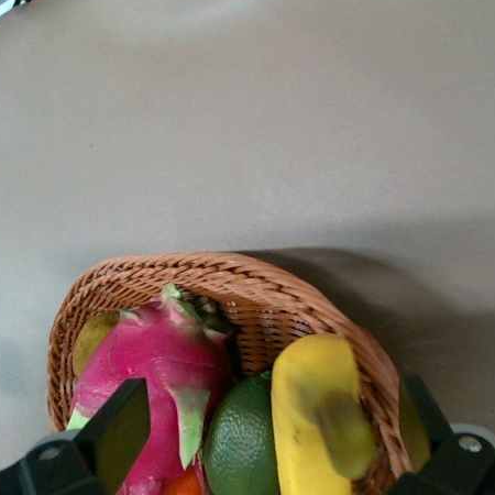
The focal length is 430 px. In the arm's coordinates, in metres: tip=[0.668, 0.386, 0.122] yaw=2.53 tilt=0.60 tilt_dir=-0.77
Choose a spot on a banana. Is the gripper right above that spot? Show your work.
Banana: at (316, 418)
Going straight down, the gripper lands at: (289, 380)
Error right in the image ≈ 0.023 m
Error up in the image ≈ -0.003 m
Image right, in the arm's axes = (cos(yaw), sin(yaw)) = (cos(2.53), sin(2.53)) = (-0.819, 0.574)
Image up, in the arm's axes = (-sin(yaw), cos(yaw)) = (-0.574, -0.819)
Move = error right × image right + error up × image up = 0.023 × (-0.819, 0.574) + (-0.003) × (-0.574, -0.819) = (-0.017, 0.016) m
New position = tip + move = (0.668, 0.386) + (-0.017, 0.016) = (0.651, 0.402) m
Distance to move = √((-0.017)² + 0.016²) = 0.023 m
Lined up (within 0.02 m)? 0.023 ≥ 0.02, so no
